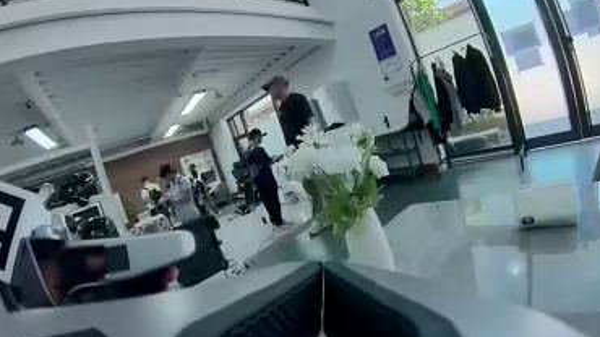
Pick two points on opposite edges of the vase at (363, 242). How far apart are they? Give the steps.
Real span ≈ 6.7 cm
Opposite edges: (348, 245), (386, 238)
Span in the image = √((386 - 348)² + (245 - 238)²) = 39 px
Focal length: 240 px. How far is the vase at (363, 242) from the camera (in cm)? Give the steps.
Depth = focal length · real span / span in the image = 240 · 6.7 / 39 = 41.2 cm
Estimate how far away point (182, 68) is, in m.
3.257
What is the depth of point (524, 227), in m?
0.443
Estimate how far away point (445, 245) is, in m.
0.529
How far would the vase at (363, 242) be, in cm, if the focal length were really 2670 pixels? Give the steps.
Depth = focal length · real span / span in the image = 2670 · 6.7 / 39 = 458.7 cm
